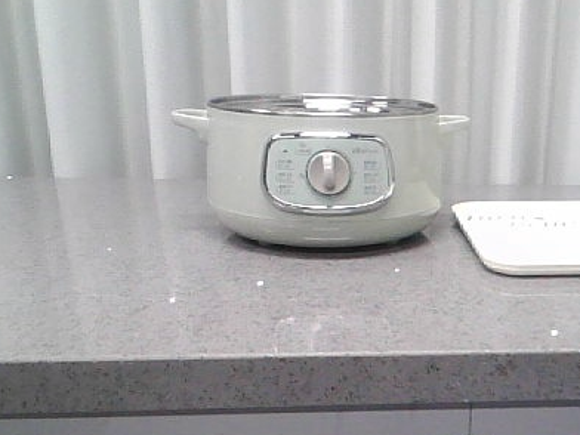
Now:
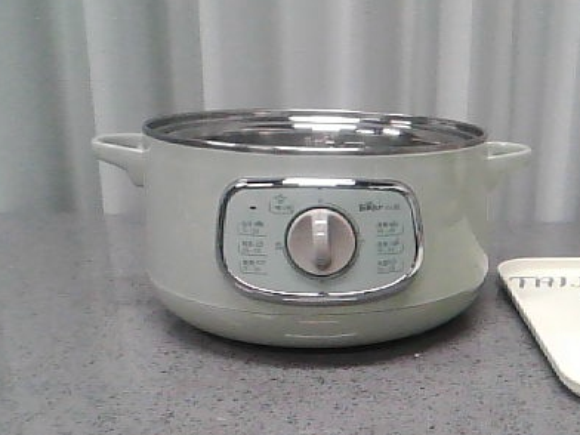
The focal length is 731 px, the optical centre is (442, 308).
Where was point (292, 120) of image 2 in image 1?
[304, 101]
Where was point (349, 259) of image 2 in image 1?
[346, 184]
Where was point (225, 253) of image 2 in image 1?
[267, 180]
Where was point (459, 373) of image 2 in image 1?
[418, 262]
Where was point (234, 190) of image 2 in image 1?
[272, 140]
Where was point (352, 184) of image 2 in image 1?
[348, 136]
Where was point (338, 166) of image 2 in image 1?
[338, 125]
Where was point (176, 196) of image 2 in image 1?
[234, 146]
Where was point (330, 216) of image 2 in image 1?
[334, 156]
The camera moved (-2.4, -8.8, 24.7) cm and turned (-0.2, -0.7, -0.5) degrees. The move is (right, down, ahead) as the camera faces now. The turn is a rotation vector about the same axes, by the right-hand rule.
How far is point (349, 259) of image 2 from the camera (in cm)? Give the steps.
Same point in image 1: (346, 184)
Lens distortion: small
Without the rotation = (346, 184) rotated by (0.2, 0.7, 0.5) degrees = (356, 181)
Disparity in y = 181 - 259 = -78 px
Pixels from centre = 181 - 308 = -127 px
Depth = (focal length * move down - pixels from centre * move ahead) / disparity = (731 * (-8.8) - (-127) * 24.7) / (-78) = (-6432.8 - (-3136.9)) / (-78) = -3295.9 / (-78) = 42.3 cm
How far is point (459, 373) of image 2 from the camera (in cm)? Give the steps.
Same point in image 1: (418, 262)
Lens distortion: small
Without the rotation = (418, 262) rotated by (0.2, 0.7, 0.5) degrees = (427, 259)
Disparity in y = 259 - 373 = -114 px
Pixels from centre = 259 - 308 = -49 px
Depth = (focal length * move down - pixels from centre * move ahead) / disparity = (731 * (-8.8) - (-49) * 24.7) / (-114) = (-6432.8 - (-1210.3)) / (-114) = -5222.5 / (-114) = 45.8 cm
